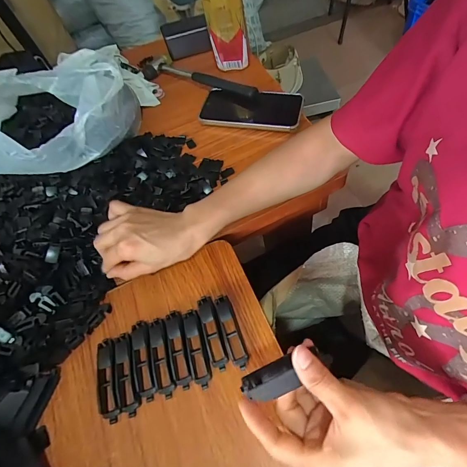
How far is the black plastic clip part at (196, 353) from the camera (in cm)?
33.8
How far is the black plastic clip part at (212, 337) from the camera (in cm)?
34.6
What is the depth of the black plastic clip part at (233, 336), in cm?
34.7
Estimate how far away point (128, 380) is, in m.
0.322
